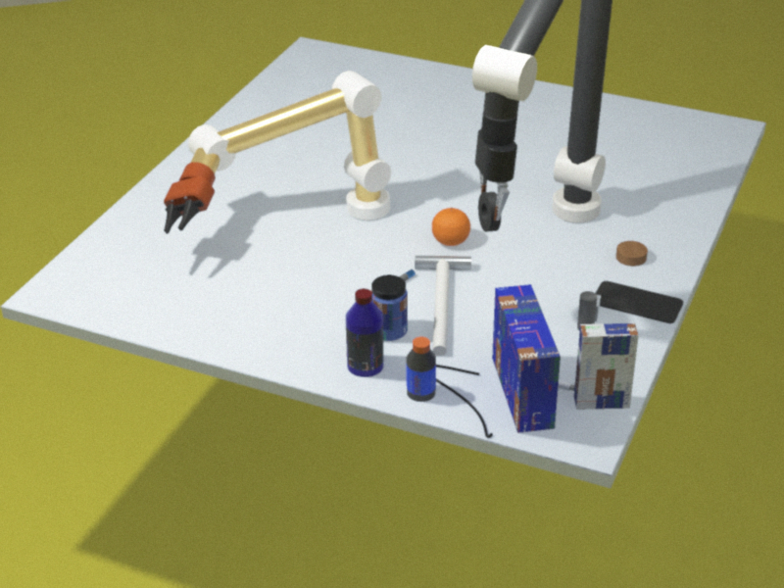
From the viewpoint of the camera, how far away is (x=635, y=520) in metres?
3.096

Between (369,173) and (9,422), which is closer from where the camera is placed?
(369,173)

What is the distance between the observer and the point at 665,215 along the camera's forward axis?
9.251ft

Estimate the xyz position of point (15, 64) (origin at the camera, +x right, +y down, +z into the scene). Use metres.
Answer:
(-1.377, -0.840, 4.997)

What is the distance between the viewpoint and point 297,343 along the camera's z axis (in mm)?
2484

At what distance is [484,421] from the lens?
7.539 feet

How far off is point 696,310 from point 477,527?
3.395 feet

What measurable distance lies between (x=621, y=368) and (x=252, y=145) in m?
0.884

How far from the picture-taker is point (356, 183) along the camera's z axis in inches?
110.16

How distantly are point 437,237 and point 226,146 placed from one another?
0.452 metres

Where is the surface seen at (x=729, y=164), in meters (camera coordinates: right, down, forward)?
(0.737, -0.283, 2.983)

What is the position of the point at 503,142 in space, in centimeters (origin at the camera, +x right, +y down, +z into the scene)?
(18.6, -25.3, 228.8)

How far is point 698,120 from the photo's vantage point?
123.81 inches

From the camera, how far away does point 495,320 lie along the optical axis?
2.377 meters

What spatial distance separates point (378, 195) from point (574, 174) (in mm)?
401

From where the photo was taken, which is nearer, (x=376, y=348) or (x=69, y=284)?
(x=376, y=348)

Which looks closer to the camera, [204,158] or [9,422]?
[204,158]

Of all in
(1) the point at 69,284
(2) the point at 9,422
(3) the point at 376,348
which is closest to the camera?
(3) the point at 376,348

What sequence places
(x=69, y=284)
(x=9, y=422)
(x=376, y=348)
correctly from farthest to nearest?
(x=9, y=422) > (x=69, y=284) > (x=376, y=348)

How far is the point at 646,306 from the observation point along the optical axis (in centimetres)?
255.1

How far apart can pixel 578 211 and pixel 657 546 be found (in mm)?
799

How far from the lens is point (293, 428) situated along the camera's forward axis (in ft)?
11.030

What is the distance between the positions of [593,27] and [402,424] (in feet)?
2.785
